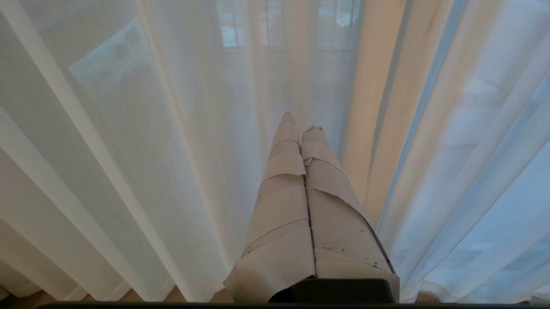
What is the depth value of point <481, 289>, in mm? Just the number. 1135
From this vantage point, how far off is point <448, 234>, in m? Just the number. 0.903
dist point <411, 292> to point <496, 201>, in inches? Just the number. 19.0
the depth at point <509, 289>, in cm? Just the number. 111.9
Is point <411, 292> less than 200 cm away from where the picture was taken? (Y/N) Y.
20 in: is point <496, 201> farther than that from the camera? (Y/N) Y.
